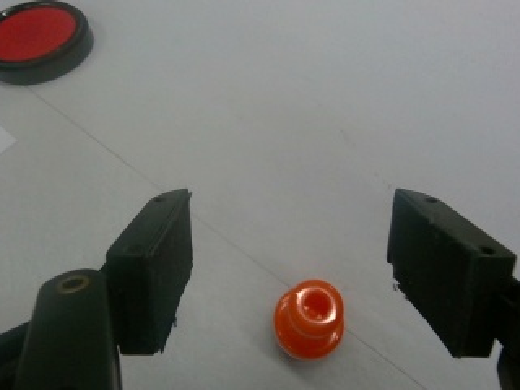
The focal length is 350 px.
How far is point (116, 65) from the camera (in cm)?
22.3
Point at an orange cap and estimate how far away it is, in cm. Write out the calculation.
Pixel: (309, 312)
Edge pixels: (308, 280), (308, 358)
Size in pixels = 358 - 280 = 78 px
Real size: about 2.8 cm
Distance = focal length * real size / size in pixels = 350 * 2.8 / 78 = 12.6 cm
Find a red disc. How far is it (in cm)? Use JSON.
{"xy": [38, 28], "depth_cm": 22.5}
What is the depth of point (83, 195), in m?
0.175
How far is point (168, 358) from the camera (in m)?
0.137
